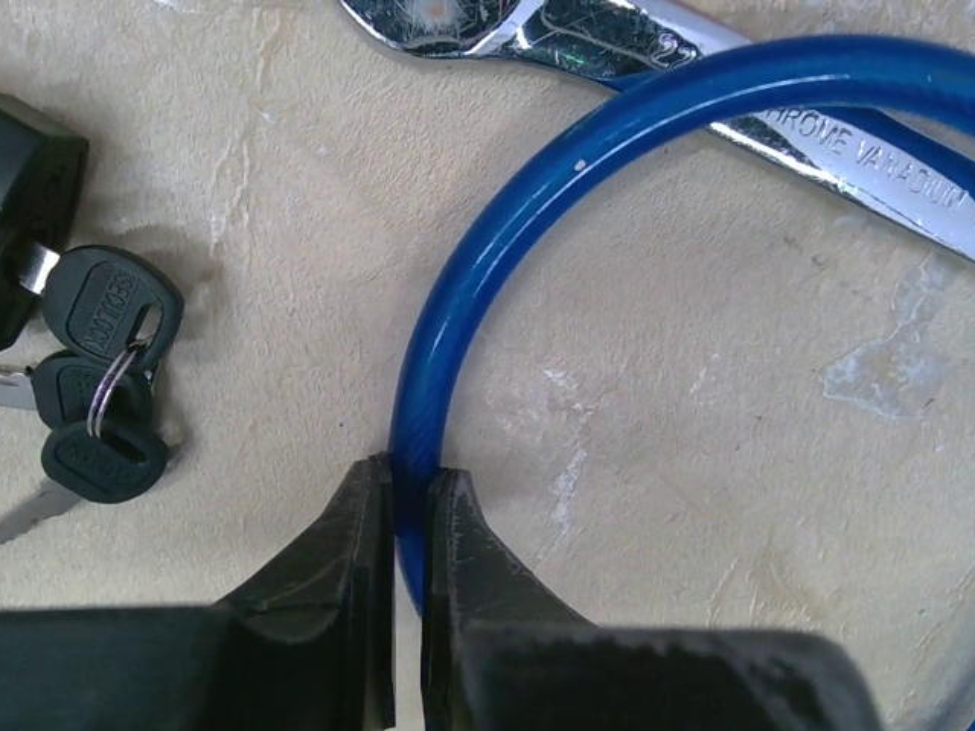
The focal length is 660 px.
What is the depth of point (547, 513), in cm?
15.9
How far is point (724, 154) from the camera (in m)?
0.136
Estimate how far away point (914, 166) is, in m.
0.133
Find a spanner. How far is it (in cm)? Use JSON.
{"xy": [594, 38], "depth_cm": 12.1}
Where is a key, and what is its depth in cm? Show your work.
Pixel: (105, 288)
Endpoints: (46, 280), (176, 332)
Span in pixels = √((176 - 46)² + (332 - 280)²) = 140 px
Actual span ≈ 2.4 cm
Depth = focal length · actual span / span in pixels = 660 · 2.4 / 140 = 11.3 cm
